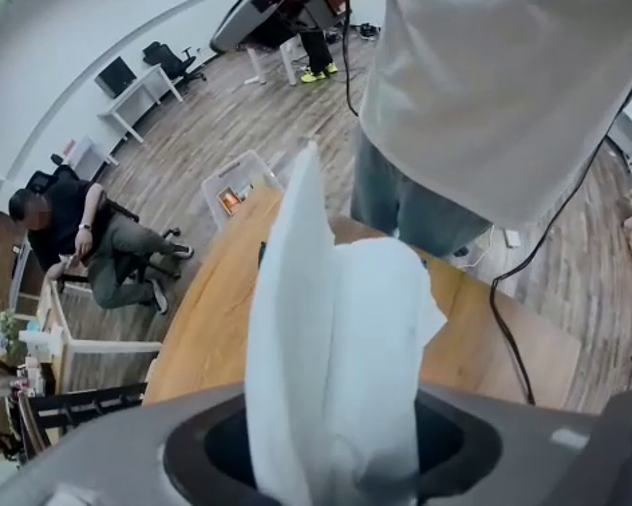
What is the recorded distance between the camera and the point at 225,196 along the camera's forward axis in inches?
55.51

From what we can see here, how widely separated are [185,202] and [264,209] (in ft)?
5.328

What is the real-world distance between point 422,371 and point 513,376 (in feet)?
0.740

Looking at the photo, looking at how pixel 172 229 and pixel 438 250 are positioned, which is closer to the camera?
pixel 438 250

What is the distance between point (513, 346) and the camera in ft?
0.951

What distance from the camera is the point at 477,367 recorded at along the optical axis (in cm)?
29.8

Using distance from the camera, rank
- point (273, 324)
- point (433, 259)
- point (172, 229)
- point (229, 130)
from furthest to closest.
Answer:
1. point (229, 130)
2. point (172, 229)
3. point (433, 259)
4. point (273, 324)

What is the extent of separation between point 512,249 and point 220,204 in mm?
2052

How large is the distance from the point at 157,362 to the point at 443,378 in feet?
2.314

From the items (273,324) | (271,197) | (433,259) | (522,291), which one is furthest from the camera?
(522,291)

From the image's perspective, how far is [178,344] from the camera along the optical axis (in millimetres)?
439

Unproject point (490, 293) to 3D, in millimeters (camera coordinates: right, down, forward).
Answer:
(383, 80, 346)

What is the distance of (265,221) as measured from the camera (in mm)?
512

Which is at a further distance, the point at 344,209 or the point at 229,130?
the point at 229,130

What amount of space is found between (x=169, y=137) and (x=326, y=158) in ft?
7.622

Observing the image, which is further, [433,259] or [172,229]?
[172,229]

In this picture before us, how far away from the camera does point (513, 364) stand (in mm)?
277

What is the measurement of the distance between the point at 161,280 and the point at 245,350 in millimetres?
1539

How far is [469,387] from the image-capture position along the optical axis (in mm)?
286

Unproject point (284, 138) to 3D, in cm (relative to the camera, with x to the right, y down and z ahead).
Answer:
(-29.3, -103.5, 174.8)

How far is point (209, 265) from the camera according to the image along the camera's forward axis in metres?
0.499

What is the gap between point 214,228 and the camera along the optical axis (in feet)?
5.000

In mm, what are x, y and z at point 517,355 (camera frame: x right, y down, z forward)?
(433, 209, 279)
